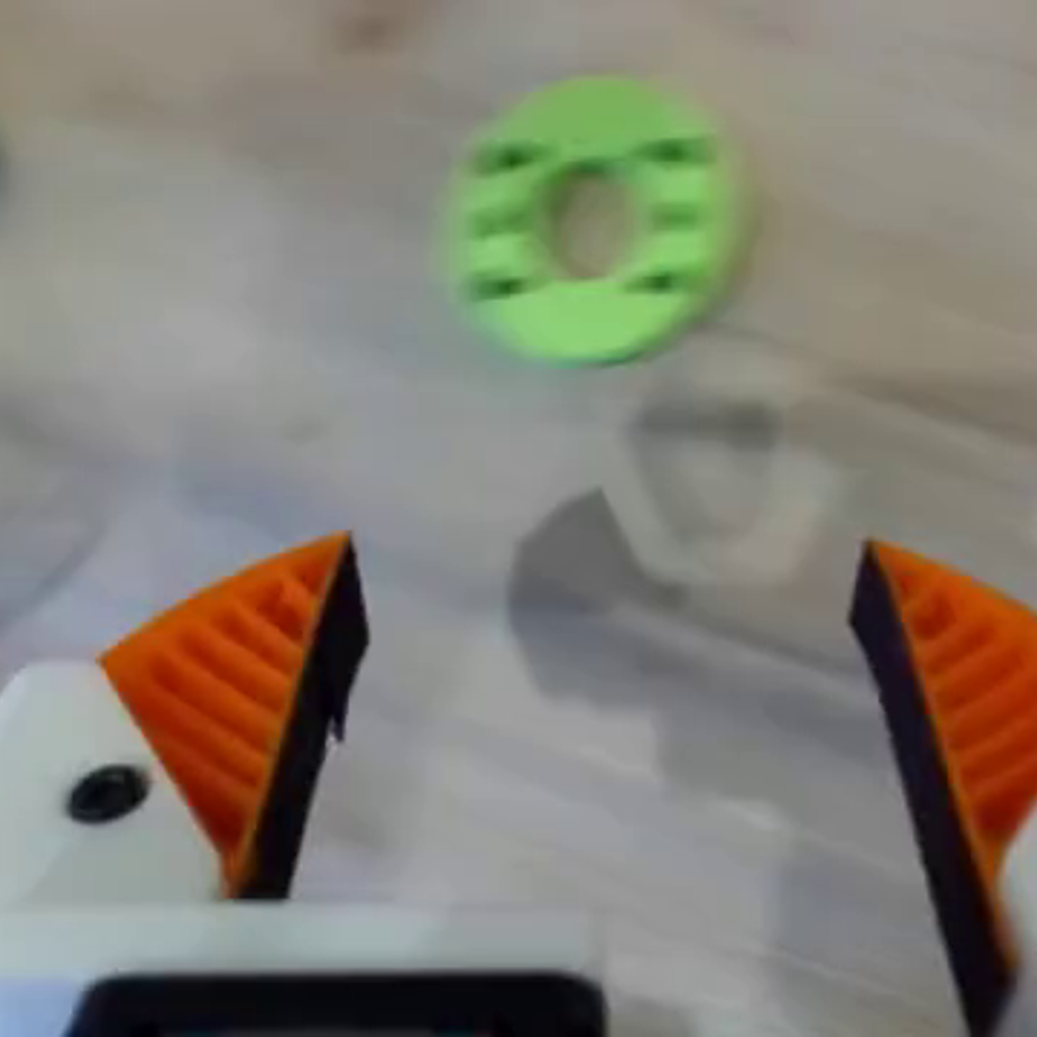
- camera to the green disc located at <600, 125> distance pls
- The camera is 0.328 metres from the green disc located at <600, 125>.
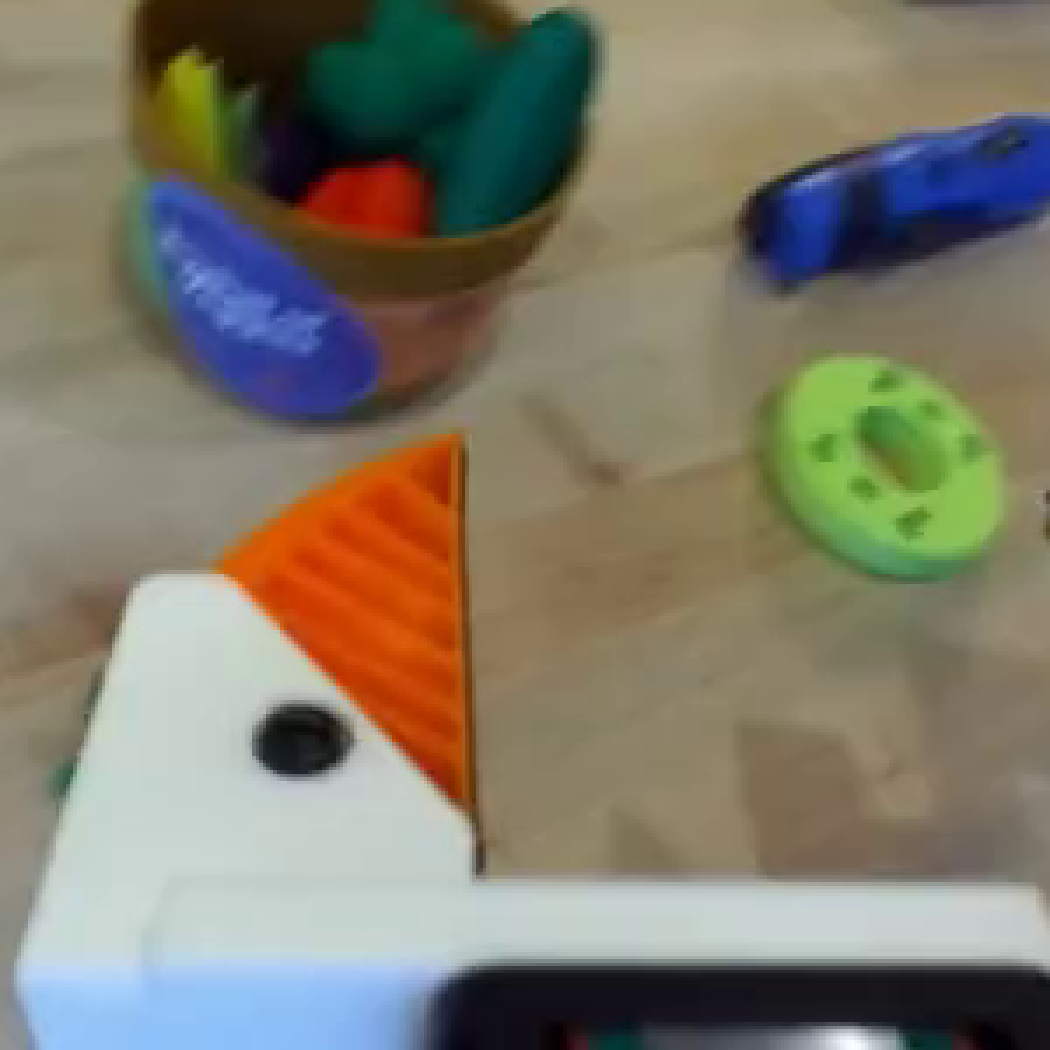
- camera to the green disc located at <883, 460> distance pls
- The camera is 0.484 metres from the green disc located at <883, 460>.
